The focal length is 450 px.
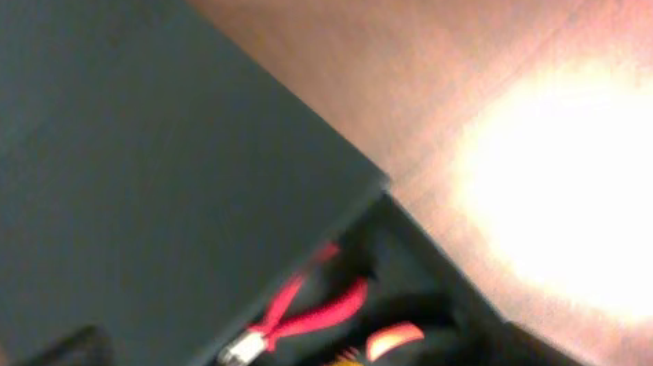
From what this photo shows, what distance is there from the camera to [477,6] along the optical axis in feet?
1.034

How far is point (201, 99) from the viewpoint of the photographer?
0.247 metres

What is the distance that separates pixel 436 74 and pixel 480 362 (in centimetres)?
19.8

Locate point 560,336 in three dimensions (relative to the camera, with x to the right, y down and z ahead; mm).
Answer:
(167, 110, 325)

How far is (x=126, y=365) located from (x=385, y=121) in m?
0.209

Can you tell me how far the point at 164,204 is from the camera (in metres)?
0.229

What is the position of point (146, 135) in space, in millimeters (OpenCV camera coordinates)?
(-101, -27, 245)

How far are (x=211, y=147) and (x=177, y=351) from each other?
0.103 m

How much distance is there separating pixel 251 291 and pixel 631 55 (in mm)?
321

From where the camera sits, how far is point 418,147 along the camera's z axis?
30.7cm

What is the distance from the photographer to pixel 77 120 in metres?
0.256

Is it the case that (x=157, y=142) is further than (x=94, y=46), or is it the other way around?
(x=94, y=46)

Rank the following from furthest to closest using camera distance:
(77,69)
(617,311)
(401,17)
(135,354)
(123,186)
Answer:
(617,311) → (401,17) → (77,69) → (123,186) → (135,354)

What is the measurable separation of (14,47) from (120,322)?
18.3 cm

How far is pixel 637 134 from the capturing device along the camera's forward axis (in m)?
0.337

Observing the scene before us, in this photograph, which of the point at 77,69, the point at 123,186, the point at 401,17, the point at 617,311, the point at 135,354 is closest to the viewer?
the point at 135,354

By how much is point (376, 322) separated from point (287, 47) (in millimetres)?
191

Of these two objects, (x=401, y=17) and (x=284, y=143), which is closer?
(x=284, y=143)

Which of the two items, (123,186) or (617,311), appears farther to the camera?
(617,311)

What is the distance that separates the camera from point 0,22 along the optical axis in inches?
10.27

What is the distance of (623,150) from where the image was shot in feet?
1.098

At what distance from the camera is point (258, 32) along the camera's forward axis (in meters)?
0.289

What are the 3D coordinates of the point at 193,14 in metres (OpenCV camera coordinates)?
(-0.082, -0.103, 0.271)
